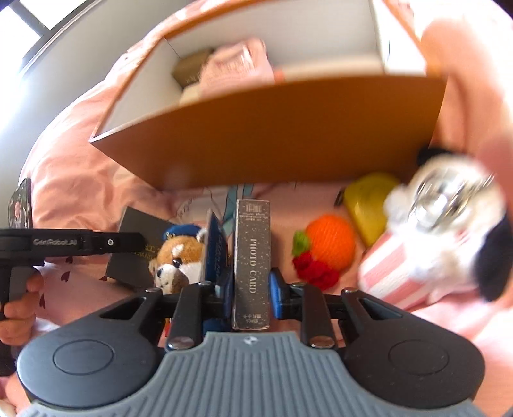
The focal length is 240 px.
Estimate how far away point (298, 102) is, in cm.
12.7
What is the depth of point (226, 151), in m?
0.188
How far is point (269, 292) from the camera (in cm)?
12.4
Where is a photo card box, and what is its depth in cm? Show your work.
Location: (252, 256)
Edge pixels: (234, 264), (270, 265)
Size in the image = sqrt((270 - 234)^2 + (265 - 264)^2) = 36 px
Real size: about 2.0 cm
Distance = focal length * real size / size in the image = 240 * 2.0 / 36 = 13.3 cm
